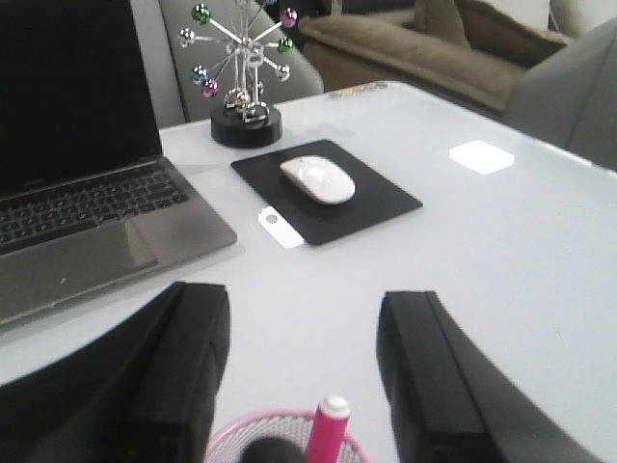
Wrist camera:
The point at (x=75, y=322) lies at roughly 405 mm from the camera.
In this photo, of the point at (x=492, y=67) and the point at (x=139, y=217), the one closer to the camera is the point at (x=139, y=217).
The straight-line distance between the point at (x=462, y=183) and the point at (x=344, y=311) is 282 mm.
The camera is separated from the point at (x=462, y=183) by 619 mm.
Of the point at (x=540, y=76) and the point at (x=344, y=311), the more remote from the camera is the point at (x=540, y=76).
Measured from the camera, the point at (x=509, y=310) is 442 mm away.
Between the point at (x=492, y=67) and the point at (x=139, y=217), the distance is 1020 mm.
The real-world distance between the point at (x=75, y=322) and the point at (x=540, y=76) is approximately 865 mm.
